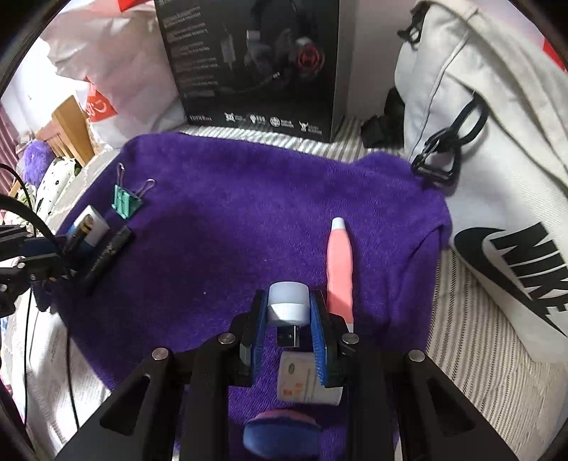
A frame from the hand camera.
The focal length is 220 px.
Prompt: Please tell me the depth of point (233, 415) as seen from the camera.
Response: 0.097 meters

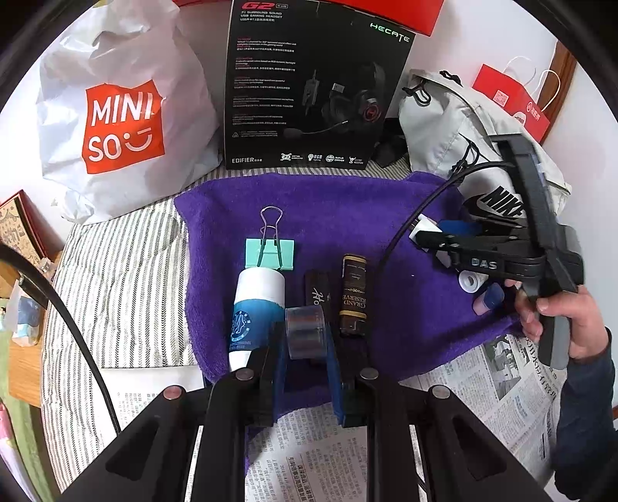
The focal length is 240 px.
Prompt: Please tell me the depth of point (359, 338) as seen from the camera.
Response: 0.181 meters

